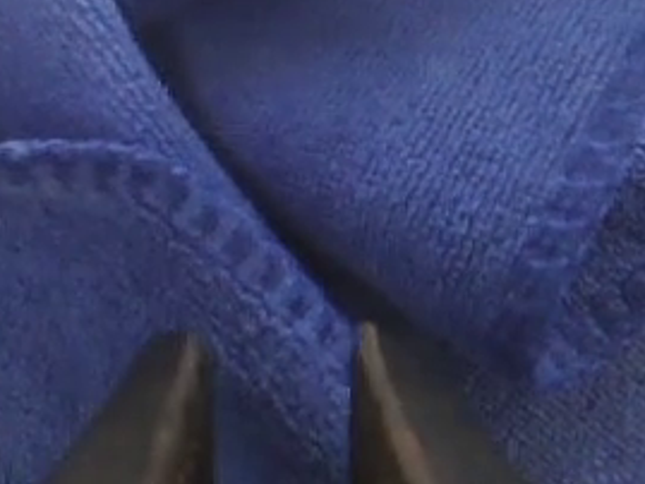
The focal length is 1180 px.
What's the camera depth reading for the spot at (300, 39)? 141 mm.
Taking depth into account, what's the distance between the spot at (547, 73) and the spot at (358, 164)? 24 mm.
I'd like the distance from the camera to the spot at (581, 358). 147 mm.
i need the depth for the spot at (358, 164) 137 mm.
How far is the spot at (300, 39) to the spot at (567, 8)? 31 mm.
